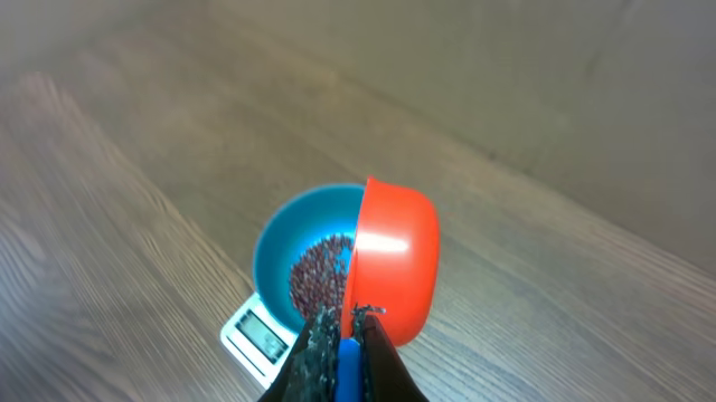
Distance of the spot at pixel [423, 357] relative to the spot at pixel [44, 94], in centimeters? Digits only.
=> 81.4
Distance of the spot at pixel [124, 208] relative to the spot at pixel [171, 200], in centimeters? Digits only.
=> 6.9
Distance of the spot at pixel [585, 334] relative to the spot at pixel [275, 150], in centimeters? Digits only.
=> 47.5
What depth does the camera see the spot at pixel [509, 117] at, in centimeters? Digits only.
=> 48.2
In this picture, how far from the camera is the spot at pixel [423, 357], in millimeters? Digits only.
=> 393
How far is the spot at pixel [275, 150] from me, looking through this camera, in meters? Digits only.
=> 0.573
